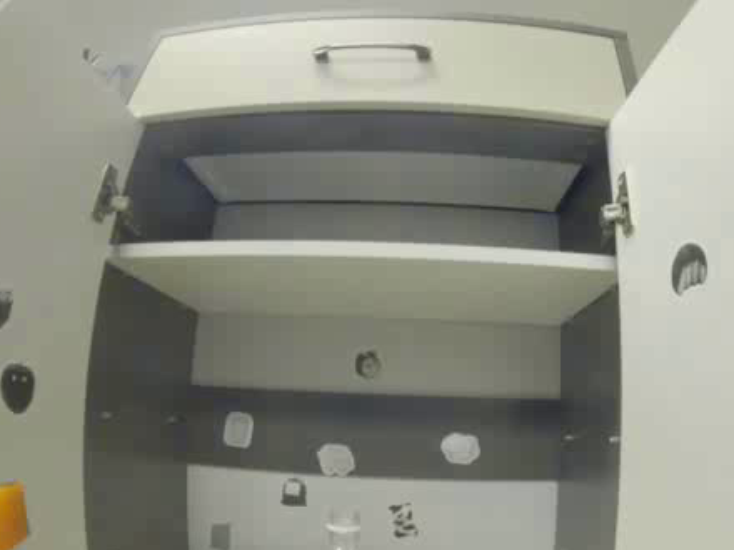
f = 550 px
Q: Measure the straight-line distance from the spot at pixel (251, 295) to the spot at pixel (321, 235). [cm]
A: 15.5 cm
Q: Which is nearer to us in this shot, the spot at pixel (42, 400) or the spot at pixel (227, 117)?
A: the spot at pixel (42, 400)
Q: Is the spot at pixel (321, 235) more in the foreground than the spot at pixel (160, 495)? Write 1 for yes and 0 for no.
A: 0
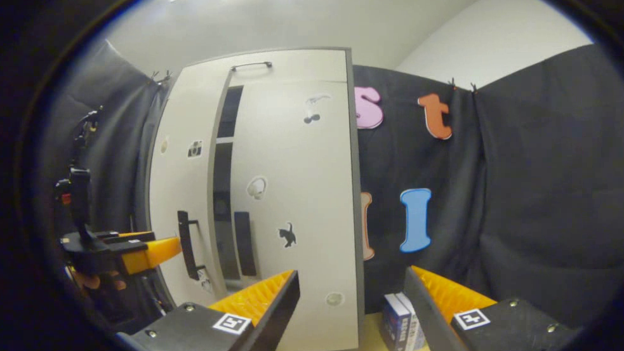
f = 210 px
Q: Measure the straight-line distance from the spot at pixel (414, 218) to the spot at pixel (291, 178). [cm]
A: 51.6 cm
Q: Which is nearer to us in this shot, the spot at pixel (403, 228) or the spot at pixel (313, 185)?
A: the spot at pixel (313, 185)
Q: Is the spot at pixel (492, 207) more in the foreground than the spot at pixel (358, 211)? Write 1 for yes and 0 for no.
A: 0
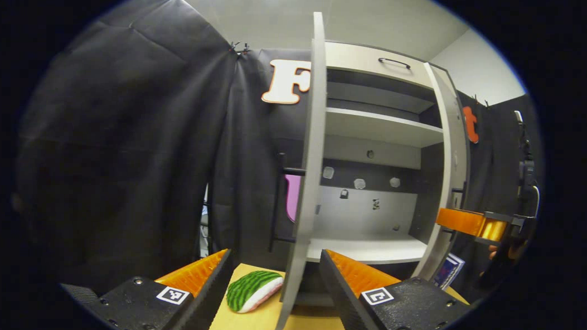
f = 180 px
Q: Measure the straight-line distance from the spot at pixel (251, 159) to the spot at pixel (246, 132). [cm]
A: 14.3 cm
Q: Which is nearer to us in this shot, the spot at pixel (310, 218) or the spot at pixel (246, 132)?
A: the spot at pixel (310, 218)
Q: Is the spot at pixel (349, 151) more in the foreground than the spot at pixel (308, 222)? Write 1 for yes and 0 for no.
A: 0
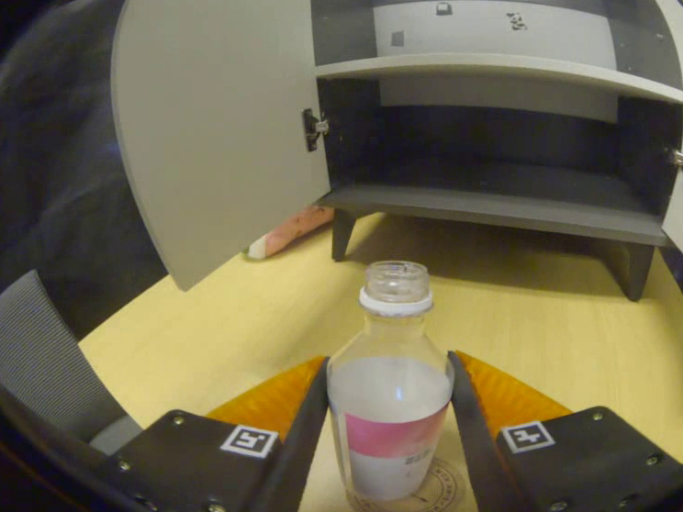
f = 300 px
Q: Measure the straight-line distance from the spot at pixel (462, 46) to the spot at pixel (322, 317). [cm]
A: 59.5 cm
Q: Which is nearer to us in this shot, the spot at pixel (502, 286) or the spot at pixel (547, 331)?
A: the spot at pixel (547, 331)
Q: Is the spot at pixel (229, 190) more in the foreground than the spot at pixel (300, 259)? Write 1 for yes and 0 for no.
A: 1
